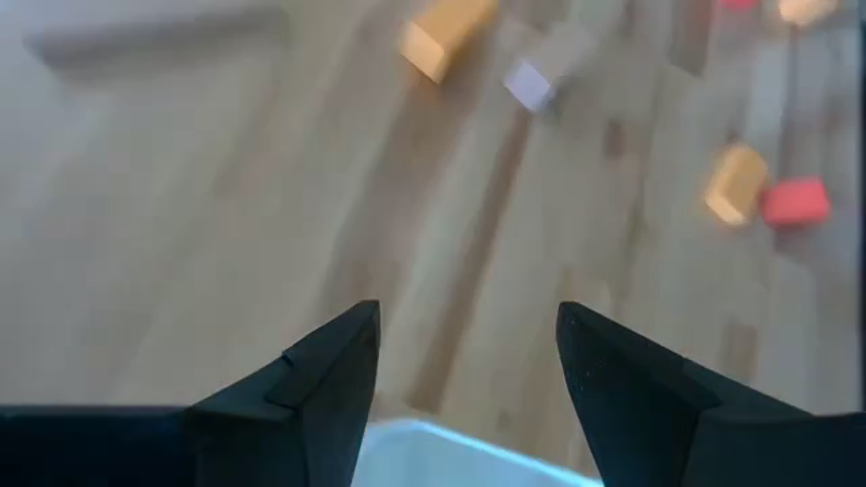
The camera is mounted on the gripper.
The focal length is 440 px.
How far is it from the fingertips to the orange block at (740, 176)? Around 32.5 centimeters to the orange block at (740, 176).
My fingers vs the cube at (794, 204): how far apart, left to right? It's 26.8 centimeters to the right.
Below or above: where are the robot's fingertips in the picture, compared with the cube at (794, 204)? In the picture, the robot's fingertips are below the cube at (794, 204).
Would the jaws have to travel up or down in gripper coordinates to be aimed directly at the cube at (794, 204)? Shift down.
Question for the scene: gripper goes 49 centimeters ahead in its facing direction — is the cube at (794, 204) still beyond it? No
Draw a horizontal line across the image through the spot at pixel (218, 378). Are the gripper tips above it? Yes.
